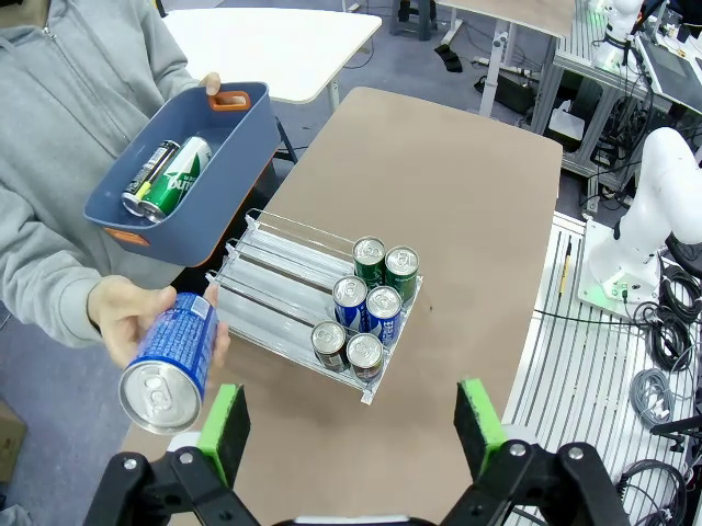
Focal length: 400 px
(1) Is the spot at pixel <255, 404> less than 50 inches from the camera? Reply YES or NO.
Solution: YES
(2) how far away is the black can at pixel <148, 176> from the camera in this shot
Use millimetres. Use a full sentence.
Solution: The estimated depth of the black can at pixel <148, 176> from the camera is 508 millimetres.
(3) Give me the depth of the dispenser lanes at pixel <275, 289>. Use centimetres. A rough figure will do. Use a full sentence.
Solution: The range from the camera to the dispenser lanes at pixel <275, 289> is 74 centimetres.
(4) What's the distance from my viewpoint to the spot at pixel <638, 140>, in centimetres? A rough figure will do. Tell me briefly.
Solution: The spot at pixel <638, 140> sits 156 centimetres from the camera.
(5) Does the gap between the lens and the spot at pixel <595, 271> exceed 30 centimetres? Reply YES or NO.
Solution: YES
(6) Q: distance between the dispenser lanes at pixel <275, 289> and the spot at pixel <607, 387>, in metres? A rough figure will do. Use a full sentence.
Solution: The spot at pixel <607, 387> lies at a distance from the dispenser lanes at pixel <275, 289> of about 0.75 metres.
